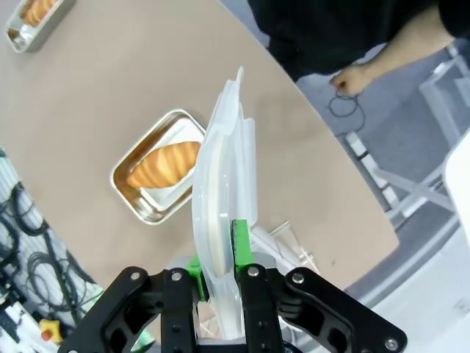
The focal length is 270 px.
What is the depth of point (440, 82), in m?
1.19
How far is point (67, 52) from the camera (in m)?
0.45
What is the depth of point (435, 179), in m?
1.32
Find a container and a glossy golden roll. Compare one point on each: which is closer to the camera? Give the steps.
Container: at (152, 205), depth ≈ 49.1 cm
Glossy golden roll: at (167, 165), depth ≈ 43.3 cm
Depths: 43.3 < 49.1
Answer: glossy golden roll
